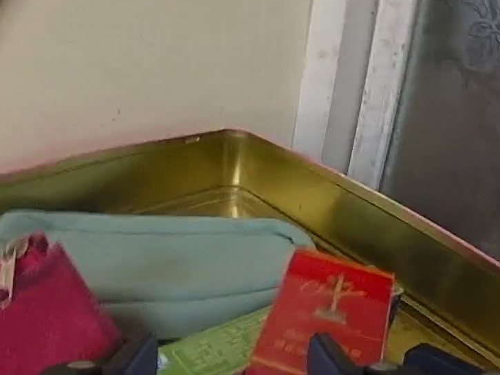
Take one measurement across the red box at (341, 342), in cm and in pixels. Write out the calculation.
True span ≈ 5.2 cm
Edges: (266, 319), (382, 355)
Apparent span = √((382 − 266)² + (355 − 319)²) = 121 px
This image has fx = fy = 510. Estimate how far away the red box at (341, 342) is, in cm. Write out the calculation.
Distance from the camera = focal length × true span ÷ apparent span = 510 × 5.2 ÷ 121 = 21.9 cm
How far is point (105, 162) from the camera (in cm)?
36.6
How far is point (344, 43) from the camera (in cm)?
46.1
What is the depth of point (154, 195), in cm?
40.3
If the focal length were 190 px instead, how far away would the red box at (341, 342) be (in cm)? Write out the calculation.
Distance from the camera = focal length × true span ÷ apparent span = 190 × 5.2 ÷ 121 = 8.2 cm
